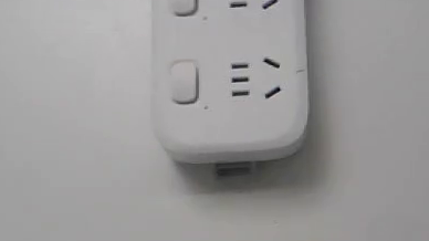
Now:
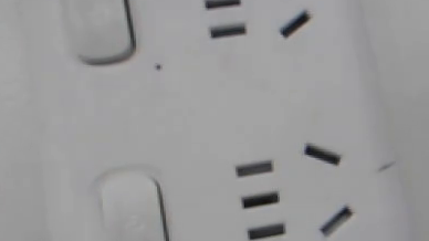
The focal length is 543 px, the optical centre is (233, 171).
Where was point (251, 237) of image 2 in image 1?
[233, 94]
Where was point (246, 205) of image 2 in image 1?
[233, 81]
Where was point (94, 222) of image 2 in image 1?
[168, 87]
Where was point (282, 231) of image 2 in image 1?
[248, 94]
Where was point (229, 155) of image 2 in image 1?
[229, 58]
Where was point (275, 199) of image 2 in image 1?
[247, 80]
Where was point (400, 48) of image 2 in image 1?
[332, 16]
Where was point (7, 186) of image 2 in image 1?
[133, 89]
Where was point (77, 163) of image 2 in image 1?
[162, 64]
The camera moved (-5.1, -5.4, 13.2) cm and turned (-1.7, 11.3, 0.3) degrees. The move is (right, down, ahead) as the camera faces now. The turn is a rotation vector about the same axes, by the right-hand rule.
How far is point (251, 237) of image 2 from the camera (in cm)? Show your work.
In image 1: (233, 94)
Lens distortion: small
Without the rotation = (233, 94) rotated by (1.7, -11.3, -0.3) degrees = (124, 76)
Shift in y = 76 − 237 = -161 px
Pixels from centre = 76 − 171 = -95 px
Depth = (focal length × move down − pixels from centre × move ahead) / shift = (543 × (-5.4) − (-95) × 13.2) / (-161) = (-2932.2 − (-1254)) / (-161) = -1678.2 / (-161) = 10.4 cm
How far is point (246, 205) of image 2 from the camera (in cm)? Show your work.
In image 1: (233, 81)
Lens distortion: small
Without the rotation = (233, 81) rotated by (1.7, -11.3, -0.3) degrees = (124, 63)
Shift in y = 63 − 205 = -142 px
Pixels from centre = 63 − 171 = -108 px
Depth = (focal length × move down − pixels from centre × move ahead) / shift = (543 × (-5.4) − (-108) × 13.2) / (-142) = (-2932.2 − (-1425.6)) / (-142) = -1506.6 / (-142) = 10.6 cm
